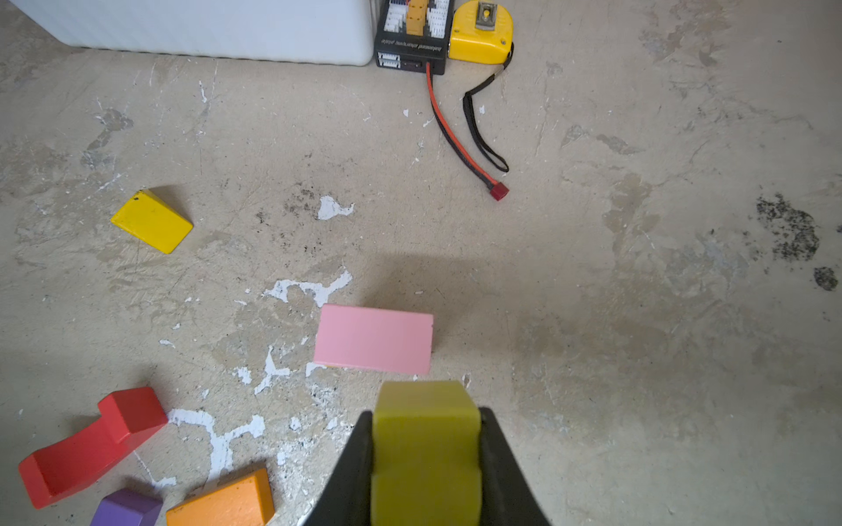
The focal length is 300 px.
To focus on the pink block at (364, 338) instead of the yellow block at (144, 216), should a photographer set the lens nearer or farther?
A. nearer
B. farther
A.
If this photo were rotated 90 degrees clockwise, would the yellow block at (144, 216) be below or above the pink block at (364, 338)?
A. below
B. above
B.
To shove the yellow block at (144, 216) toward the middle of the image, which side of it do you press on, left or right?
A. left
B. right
A.
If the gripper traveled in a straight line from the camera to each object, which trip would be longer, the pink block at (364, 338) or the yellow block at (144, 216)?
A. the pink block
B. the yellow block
B.
